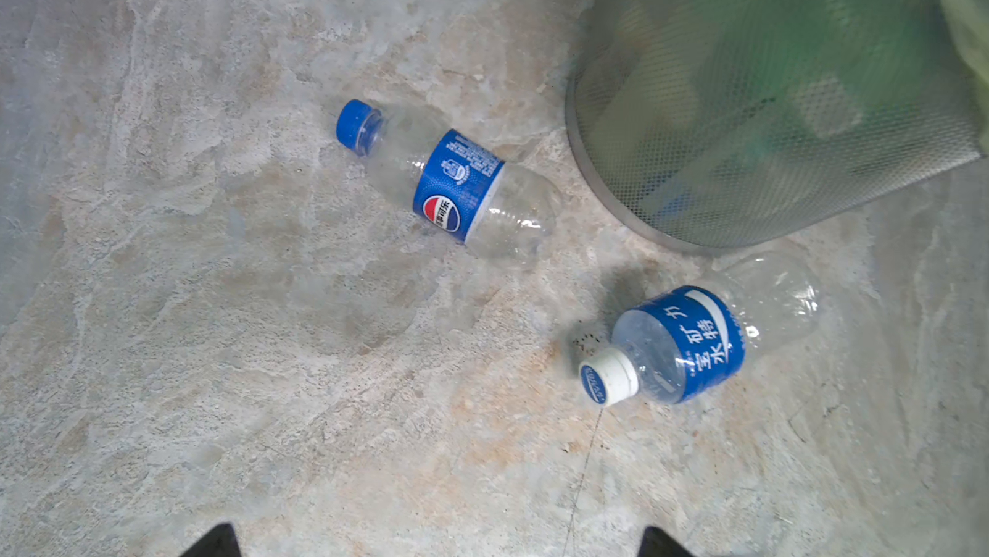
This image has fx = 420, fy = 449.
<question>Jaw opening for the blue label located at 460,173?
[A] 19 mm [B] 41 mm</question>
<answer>B</answer>
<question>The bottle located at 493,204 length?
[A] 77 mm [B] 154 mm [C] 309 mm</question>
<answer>B</answer>
